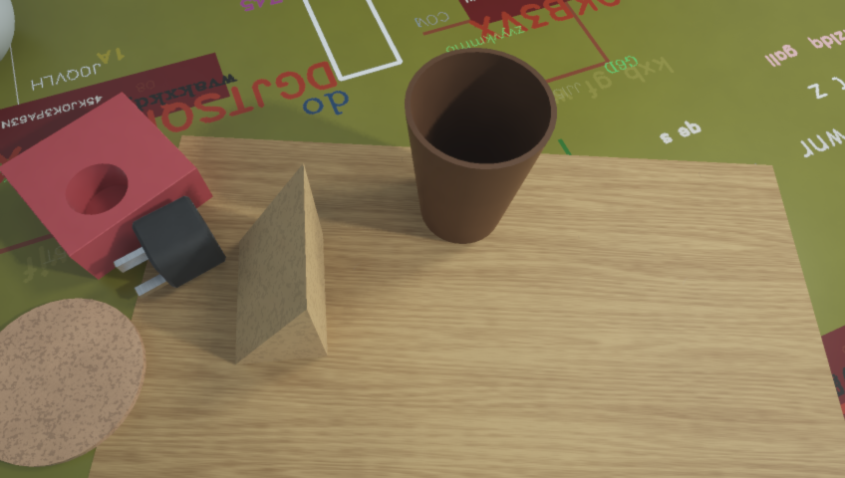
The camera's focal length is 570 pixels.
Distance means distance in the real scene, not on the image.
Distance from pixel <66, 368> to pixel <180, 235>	9.8 centimetres
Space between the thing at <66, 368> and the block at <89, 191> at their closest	1.4 centimetres
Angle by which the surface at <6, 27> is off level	74 deg
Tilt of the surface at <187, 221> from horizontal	0 deg
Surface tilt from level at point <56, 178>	0 deg
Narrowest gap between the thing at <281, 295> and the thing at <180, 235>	0.8 centimetres
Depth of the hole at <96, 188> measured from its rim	2.4 centimetres
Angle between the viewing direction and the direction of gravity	26 deg
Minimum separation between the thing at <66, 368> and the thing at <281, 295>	5.0 centimetres
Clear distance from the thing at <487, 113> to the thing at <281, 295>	5.6 centimetres
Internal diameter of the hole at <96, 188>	3.5 centimetres
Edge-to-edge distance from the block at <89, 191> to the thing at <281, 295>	3.8 centimetres
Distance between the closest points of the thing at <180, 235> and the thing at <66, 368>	1.3 centimetres
